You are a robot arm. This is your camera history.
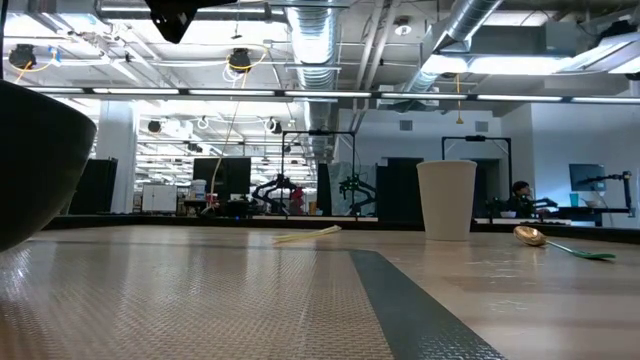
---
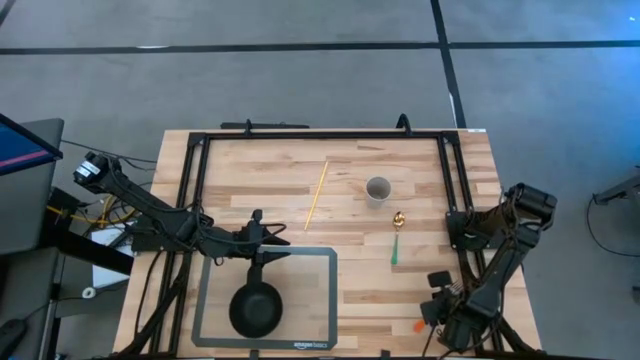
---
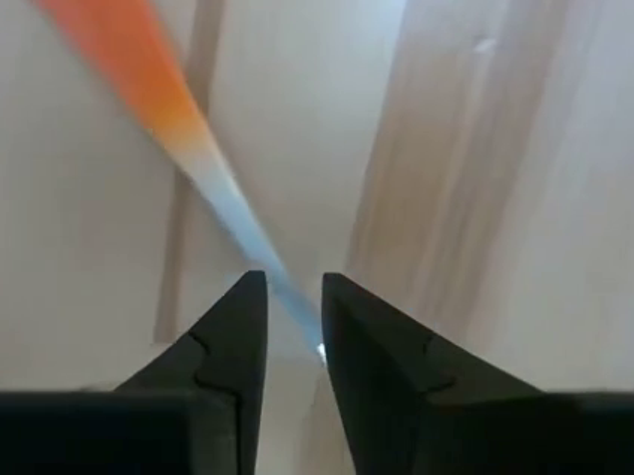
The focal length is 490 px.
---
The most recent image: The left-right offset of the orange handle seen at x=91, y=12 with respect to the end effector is 4.6 centimetres left.
